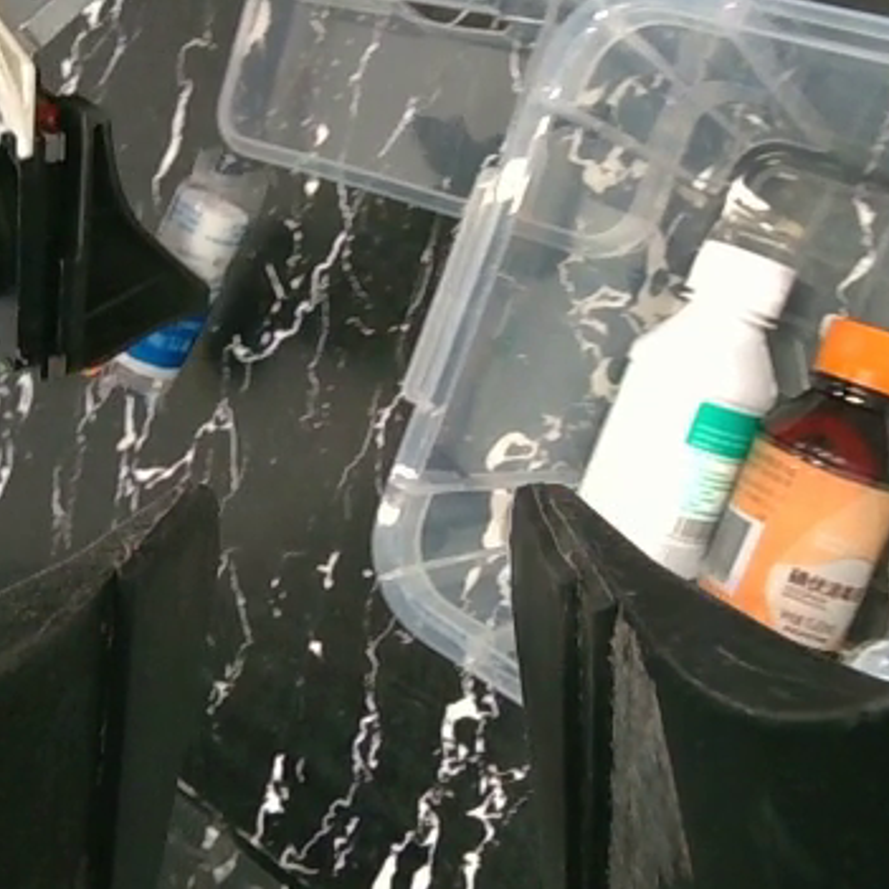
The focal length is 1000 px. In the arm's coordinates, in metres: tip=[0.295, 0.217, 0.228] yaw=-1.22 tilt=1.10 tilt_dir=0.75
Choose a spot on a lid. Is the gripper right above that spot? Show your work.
Lid: at (862, 353)
Going straight down, the gripper lands at: (731, 487)
Gap right in the picture ≈ 0.037 m
Gap up in the picture ≈ 0.037 m
Picture right, in the arm's axes = (cos(yaw), sin(yaw)) = (cos(-1.22), sin(-1.22)) = (0.344, -0.939)
Picture up, in the arm's axes = (-sin(yaw), cos(yaw)) = (0.939, 0.344)
Move = gap right × picture right + gap up × picture up = 0.037 × (0.344, -0.939) + 0.037 × (0.939, 0.344) = (0.047, -0.022) m
Target = tip + move = (0.295, 0.217) + (0.047, -0.022) = (0.342, 0.195) m
Distance to move = √(0.047² + (-0.022)²) = 0.052 m
Lined up (within 0.02 m)? 0.052 ≥ 0.02, so no
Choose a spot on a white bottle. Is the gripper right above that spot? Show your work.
White bottle: at (695, 401)
Going straight down, the gripper lands at: (731, 487)
Gap right in the picture ≈ -0.008 m
Gap up in the picture ≈ 0.025 m
Picture right, in the arm's axes = (cos(yaw), sin(yaw)) = (cos(-1.22), sin(-1.22)) = (0.344, -0.939)
Picture up, in the arm's axes = (-sin(yaw), cos(yaw)) = (0.939, 0.344)
Move = gap right × picture right + gap up × picture up = -0.008 × (0.344, -0.939) + 0.025 × (0.939, 0.344) = (0.021, 0.016) m
Target = tip + move = (0.295, 0.217) + (0.021, 0.016) = (0.316, 0.233) m
Distance to move = √(0.021² + 0.016²) = 0.026 m
Lined up (within 0.02 m)? 0.026 ≥ 0.02, so no
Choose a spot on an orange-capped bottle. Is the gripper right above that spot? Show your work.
Orange-capped bottle: at (811, 510)
Going straight down, the gripper lands at: (731, 487)
Gap right in the picture ≈ 0.025 m
Gap up in the picture ≈ -0.006 m
Picture right, in the arm's axes = (cos(yaw), sin(yaw)) = (cos(-1.22), sin(-1.22)) = (0.344, -0.939)
Picture up, in the arm's axes = (-sin(yaw), cos(yaw)) = (0.939, 0.344)
Move = gap right × picture right + gap up × picture up = 0.025 × (0.344, -0.939) + (-0.006) × (0.939, 0.344) = (0.003, -0.026) m
Target = tip + move = (0.295, 0.217) + (0.003, -0.026) = (0.298, 0.191) m
Distance to move = √(0.003² + (-0.026)²) = 0.026 m
Lined up (within 0.02 m)? 0.026 ≥ 0.02, so no
